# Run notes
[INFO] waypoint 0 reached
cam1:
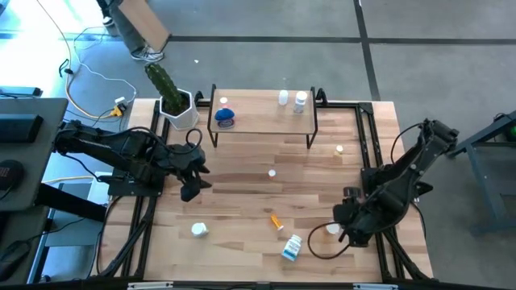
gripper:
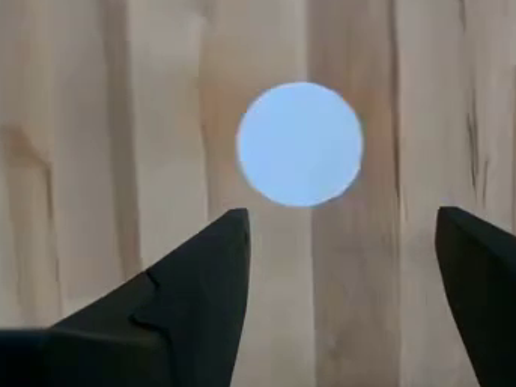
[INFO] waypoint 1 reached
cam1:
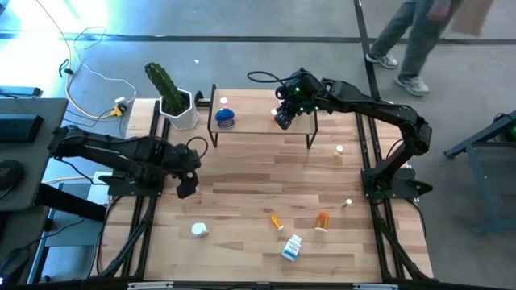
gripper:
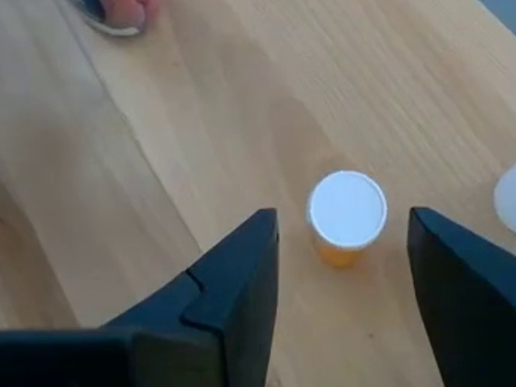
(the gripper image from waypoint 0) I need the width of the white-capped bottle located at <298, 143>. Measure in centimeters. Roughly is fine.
4 centimeters.
